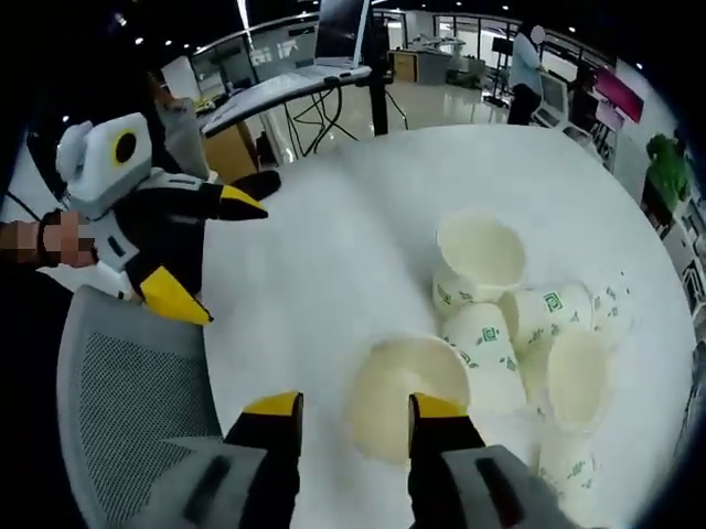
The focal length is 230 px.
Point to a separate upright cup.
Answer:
[399,402]

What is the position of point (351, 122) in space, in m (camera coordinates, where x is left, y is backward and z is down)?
(0.045, -1.989, -1.617)

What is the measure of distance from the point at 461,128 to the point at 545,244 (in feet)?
1.158

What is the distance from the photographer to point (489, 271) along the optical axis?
144 mm

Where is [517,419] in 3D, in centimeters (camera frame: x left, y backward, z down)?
(-14.8, -14.1, 12.9)

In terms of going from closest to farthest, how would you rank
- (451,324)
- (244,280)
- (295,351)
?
(451,324), (295,351), (244,280)

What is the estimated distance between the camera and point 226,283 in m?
0.255

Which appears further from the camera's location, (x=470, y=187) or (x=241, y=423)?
(x=470, y=187)

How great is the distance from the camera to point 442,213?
27.0 cm

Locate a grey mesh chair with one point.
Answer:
[132, 385]

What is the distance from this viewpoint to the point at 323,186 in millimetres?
326

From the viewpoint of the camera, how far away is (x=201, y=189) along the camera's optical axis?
152mm

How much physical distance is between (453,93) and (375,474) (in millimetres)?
4471

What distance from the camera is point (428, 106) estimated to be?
88.80 inches

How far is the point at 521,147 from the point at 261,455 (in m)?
0.633

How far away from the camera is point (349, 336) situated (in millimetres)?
206

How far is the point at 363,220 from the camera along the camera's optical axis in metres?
0.277

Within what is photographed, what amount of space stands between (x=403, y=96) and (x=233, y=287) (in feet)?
11.815

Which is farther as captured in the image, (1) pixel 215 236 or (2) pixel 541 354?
(1) pixel 215 236
